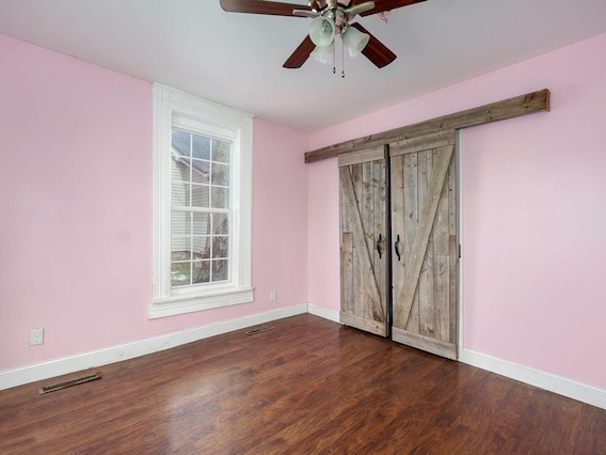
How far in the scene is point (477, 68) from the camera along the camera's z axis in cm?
260

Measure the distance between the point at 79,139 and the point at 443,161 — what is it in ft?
11.3

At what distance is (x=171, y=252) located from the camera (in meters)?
3.27

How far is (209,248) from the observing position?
3.67 meters

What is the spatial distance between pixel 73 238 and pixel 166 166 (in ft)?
3.57

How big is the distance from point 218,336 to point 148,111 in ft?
8.60

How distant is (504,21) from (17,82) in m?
3.78

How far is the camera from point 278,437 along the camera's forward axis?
1820mm

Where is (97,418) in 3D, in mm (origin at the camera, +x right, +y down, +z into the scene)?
(-1405, 1307, 2040)

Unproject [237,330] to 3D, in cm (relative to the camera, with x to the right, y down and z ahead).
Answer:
(-83, 131, 371)

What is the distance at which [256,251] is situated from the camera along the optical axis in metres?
3.96

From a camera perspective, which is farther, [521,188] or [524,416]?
[521,188]

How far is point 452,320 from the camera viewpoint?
2.79 metres

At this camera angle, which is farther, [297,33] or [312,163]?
[312,163]

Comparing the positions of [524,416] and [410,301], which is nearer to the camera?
[524,416]

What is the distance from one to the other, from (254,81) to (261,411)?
9.63 feet

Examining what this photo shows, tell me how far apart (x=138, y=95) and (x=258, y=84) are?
122cm

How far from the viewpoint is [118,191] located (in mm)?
2896

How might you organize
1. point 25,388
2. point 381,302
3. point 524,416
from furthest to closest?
1. point 381,302
2. point 25,388
3. point 524,416

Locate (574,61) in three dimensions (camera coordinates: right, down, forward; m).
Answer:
(2.15, -1.31, 2.19)

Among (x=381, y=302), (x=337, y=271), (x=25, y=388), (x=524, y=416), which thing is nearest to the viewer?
(x=524, y=416)

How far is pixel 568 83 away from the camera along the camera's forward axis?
2217 millimetres

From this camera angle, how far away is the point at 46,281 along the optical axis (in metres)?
2.55
